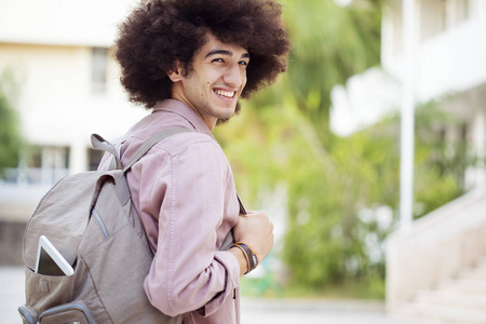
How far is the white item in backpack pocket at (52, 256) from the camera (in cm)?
179.7
